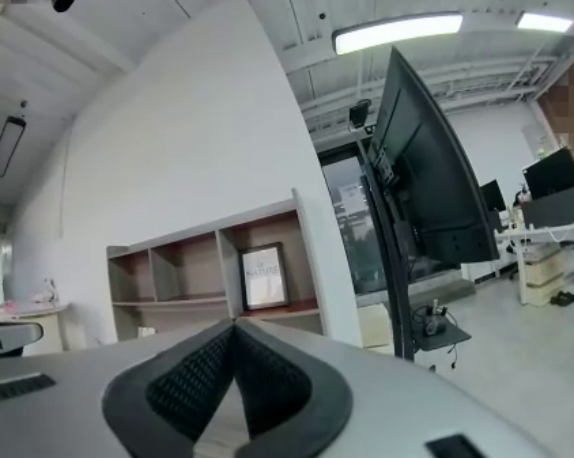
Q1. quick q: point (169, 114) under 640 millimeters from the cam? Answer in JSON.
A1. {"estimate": false}

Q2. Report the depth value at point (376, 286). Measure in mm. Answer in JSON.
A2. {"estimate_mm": 3315}

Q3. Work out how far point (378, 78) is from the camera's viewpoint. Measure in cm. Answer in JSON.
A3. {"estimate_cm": 212.9}

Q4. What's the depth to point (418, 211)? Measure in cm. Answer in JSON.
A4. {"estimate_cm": 84.9}

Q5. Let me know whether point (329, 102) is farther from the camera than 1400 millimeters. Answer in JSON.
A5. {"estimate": true}

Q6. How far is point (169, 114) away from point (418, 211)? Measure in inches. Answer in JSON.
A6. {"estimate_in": 50.0}

